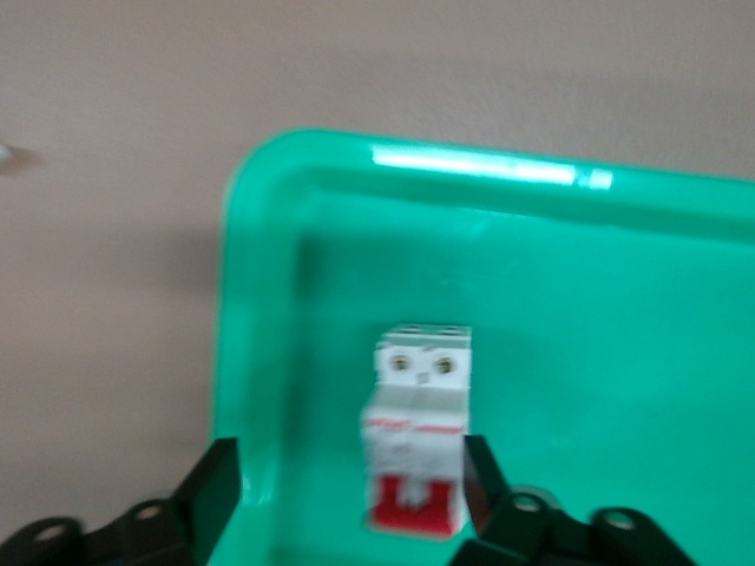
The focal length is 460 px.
* **end-effector offset to the tray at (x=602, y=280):** Right: 115 mm, up: 56 mm and forward: 55 mm
